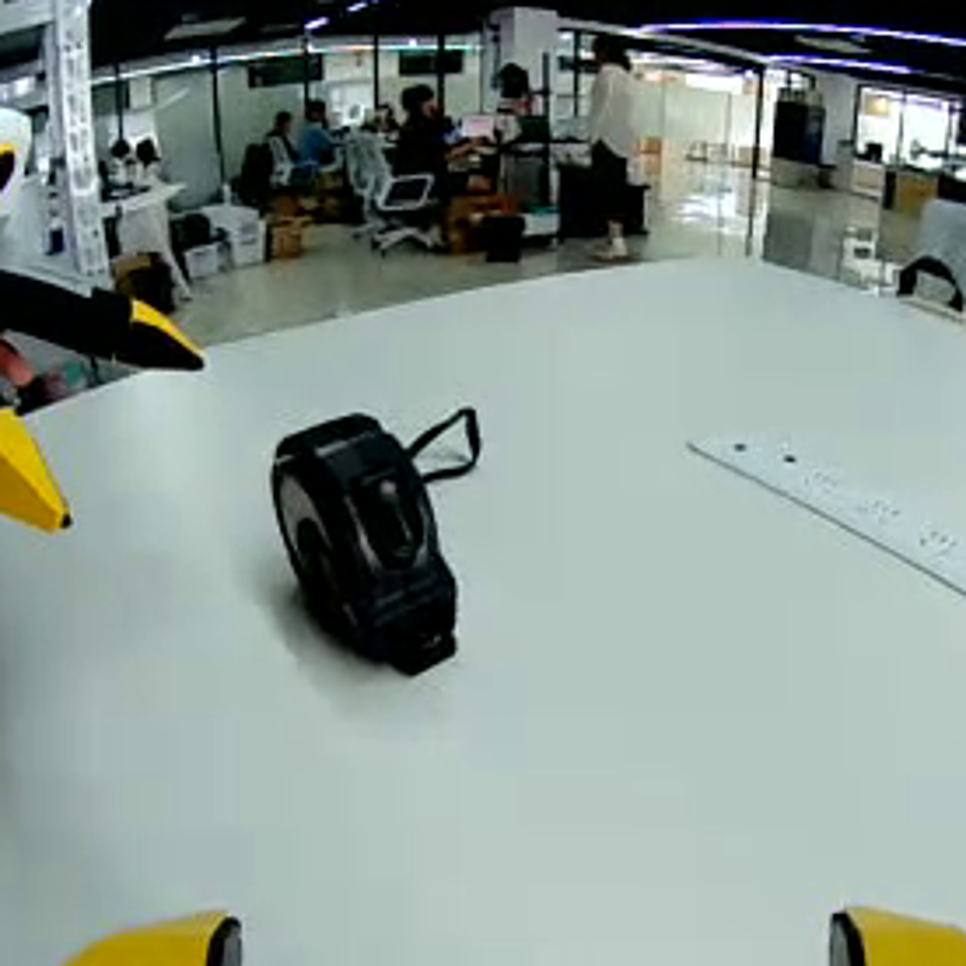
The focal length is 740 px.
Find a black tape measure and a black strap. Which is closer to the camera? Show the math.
Black tape measure: at (355, 505), depth ~ 27.1 cm
Black strap: at (470, 418), depth ~ 44.3 cm
Comparison: 27.1 < 44.3
Answer: black tape measure
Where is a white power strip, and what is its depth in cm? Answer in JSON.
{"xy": [827, 495], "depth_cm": 41.9}
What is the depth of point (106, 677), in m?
0.287
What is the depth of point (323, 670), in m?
0.296
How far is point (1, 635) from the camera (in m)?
0.307
